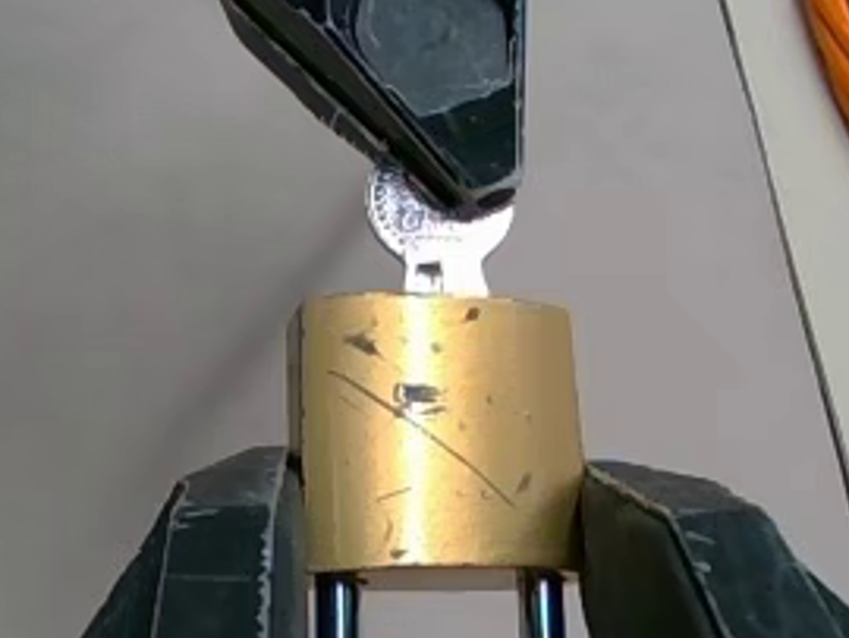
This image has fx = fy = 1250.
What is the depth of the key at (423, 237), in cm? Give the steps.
True size ≈ 1.2 cm
Edges: (372, 222), (489, 257)
Size in pixels = √((489 - 372)² + (257 - 222)²) = 122 px
Depth = focal length · true size / size in pixels = 1250 · 1.2 / 122 = 12.3 cm
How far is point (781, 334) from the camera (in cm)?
32.4
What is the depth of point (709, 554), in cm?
8.1
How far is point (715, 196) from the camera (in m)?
0.338
